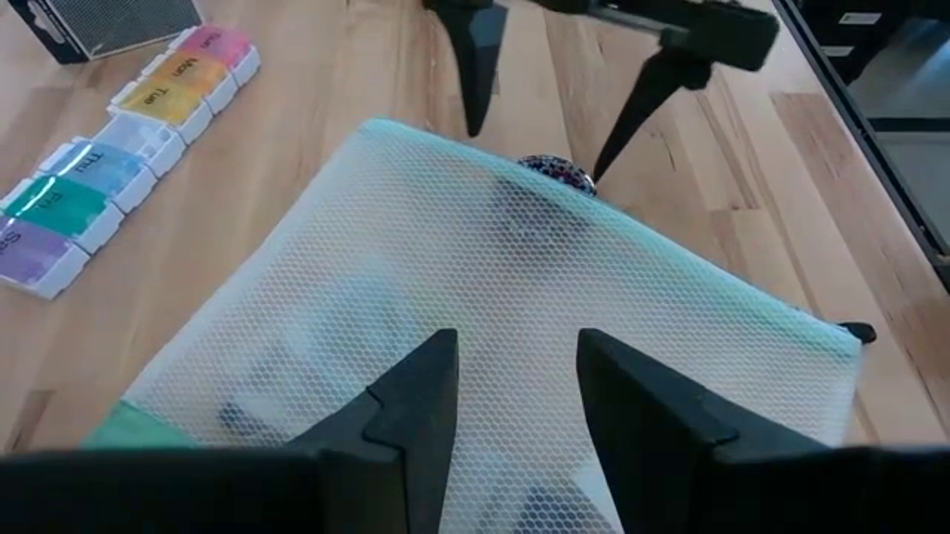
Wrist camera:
Q: how far ahead along the gripper direction is the pill organiser seen at (40, 258)
A rough figure will do. Say it as you would aloud.
A: Sixteen centimetres
Q: How far laterally do the gripper fingers have to travel to be aligned with the pill organiser seen at (40, 258)? A rough figure will do. Say it as you would aloud.
A: Twenty-six centimetres left
